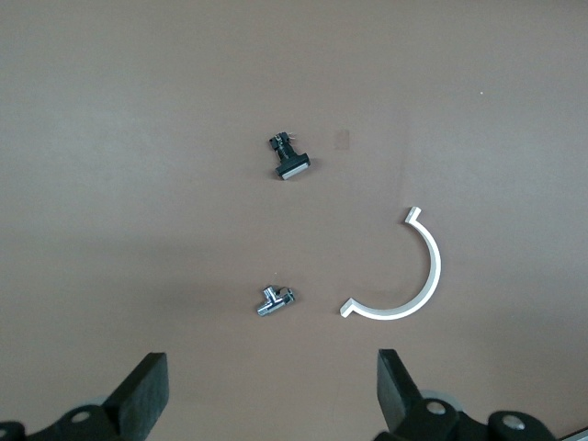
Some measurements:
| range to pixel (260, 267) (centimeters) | 54.6 |
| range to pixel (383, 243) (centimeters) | 53.7 |
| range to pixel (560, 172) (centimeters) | 52.0 |
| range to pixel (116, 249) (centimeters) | 55.2 |
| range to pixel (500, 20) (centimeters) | 50.8 |
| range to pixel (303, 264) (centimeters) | 54.3 |
